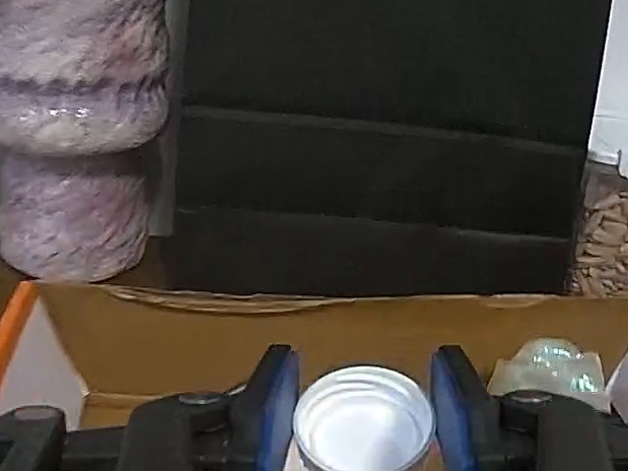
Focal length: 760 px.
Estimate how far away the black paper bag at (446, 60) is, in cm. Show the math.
Actual span: about 25.0 cm
Edge pixels: (187, 28), (597, 80)
Span in pixels = sqrt((597 - 187)^2 + (80 - 28)^2) = 413 px
Distance from the camera = focal length * actual span / span in pixels = 760 * 25.0 / 413 = 46.0 cm
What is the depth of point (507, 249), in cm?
49.1
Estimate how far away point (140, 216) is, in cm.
50.9
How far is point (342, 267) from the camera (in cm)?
48.6
